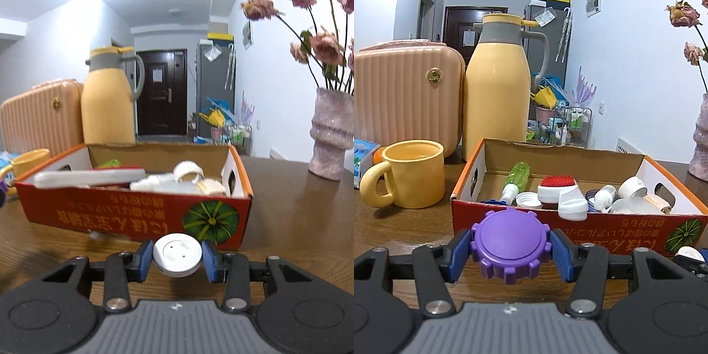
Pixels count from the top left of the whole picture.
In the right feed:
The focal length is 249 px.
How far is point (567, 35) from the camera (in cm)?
262.0
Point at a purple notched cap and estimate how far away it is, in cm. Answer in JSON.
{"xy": [509, 246], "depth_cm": 13.1}
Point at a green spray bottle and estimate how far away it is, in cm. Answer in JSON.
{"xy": [517, 177], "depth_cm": 40.4}
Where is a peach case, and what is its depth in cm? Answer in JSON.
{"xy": [393, 102], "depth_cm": 42.9}
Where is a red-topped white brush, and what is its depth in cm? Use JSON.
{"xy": [557, 187], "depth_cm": 30.5}
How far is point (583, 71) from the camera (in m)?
2.22
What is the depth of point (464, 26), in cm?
394.6
